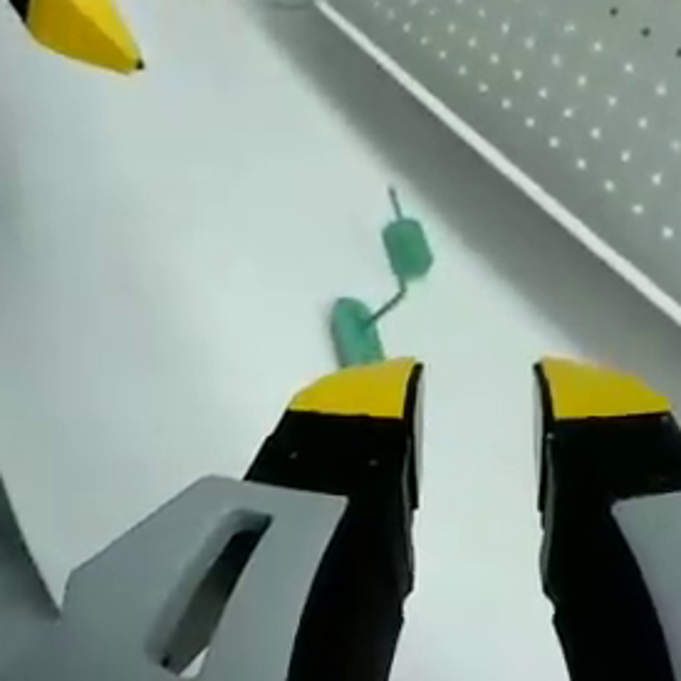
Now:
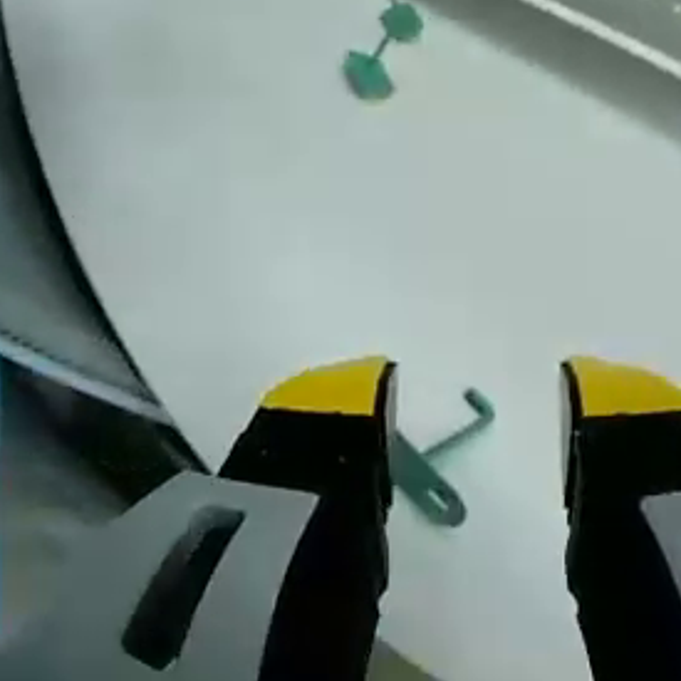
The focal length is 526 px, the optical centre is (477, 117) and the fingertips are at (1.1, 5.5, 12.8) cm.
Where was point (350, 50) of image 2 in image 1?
[343, 294]
